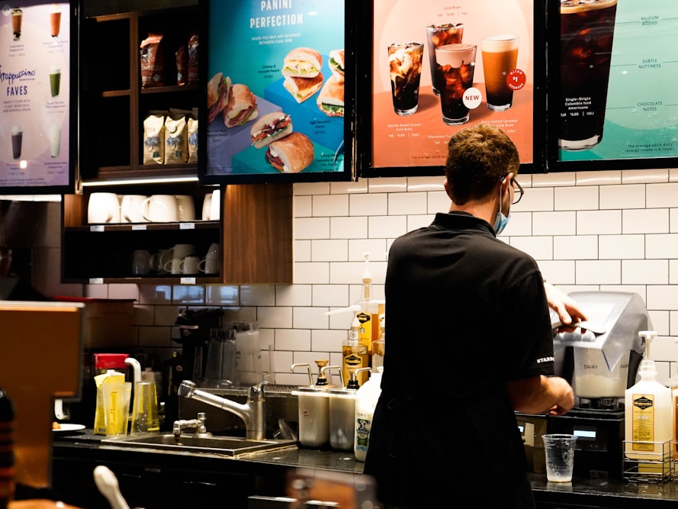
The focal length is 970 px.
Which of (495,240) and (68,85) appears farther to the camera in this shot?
(68,85)

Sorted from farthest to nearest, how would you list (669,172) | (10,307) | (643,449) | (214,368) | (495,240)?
(214,368) → (669,172) → (643,449) → (495,240) → (10,307)

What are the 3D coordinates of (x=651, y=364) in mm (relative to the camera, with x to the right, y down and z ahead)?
(1020, 358, 3148)

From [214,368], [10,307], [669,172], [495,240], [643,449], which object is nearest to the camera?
[10,307]

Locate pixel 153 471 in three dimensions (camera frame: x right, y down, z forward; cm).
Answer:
(-73, 86, 383)

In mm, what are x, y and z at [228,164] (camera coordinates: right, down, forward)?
(-500, -407, 4370)

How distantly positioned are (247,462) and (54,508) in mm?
2371

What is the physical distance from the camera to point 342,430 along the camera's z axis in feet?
12.7

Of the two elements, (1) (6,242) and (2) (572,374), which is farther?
(1) (6,242)

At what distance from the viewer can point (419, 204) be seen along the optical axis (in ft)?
14.2

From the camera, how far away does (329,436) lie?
3957mm

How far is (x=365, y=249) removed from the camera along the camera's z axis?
4.43 metres

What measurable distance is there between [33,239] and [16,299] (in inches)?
150

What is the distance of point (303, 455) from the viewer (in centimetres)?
378

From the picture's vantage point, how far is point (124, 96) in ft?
15.7

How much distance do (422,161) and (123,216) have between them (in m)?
1.51

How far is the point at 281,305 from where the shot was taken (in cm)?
463

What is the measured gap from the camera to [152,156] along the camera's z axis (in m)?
4.57

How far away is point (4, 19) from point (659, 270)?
3400 millimetres

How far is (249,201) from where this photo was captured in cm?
442

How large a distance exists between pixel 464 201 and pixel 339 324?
191cm

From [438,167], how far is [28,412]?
2758 mm

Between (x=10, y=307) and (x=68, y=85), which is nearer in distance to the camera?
(x=10, y=307)
